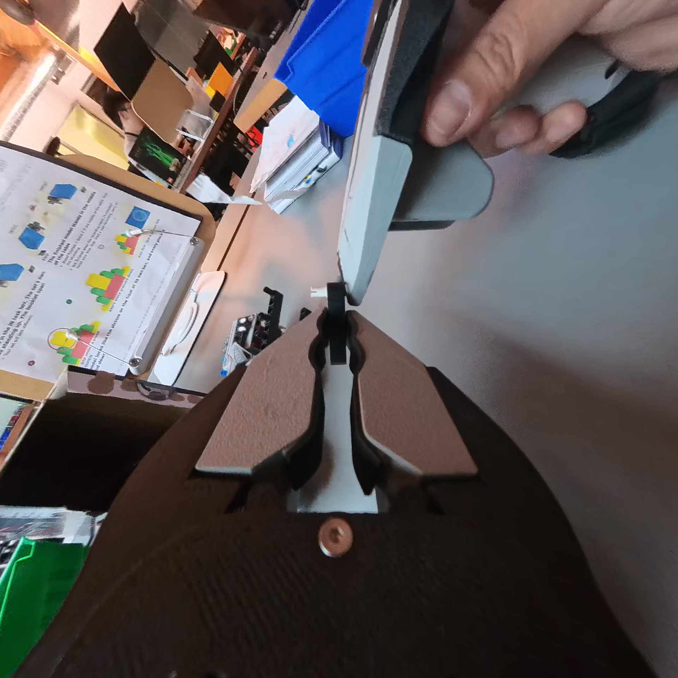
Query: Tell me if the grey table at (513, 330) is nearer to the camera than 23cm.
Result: Yes
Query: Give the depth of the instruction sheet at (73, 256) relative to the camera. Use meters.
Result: 0.390m
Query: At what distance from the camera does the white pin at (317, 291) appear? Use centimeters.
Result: 14.0cm
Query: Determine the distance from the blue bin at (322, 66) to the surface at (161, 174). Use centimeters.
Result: 186.8cm
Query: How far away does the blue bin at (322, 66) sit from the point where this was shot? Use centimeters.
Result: 28.9cm
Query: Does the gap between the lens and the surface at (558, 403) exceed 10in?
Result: No
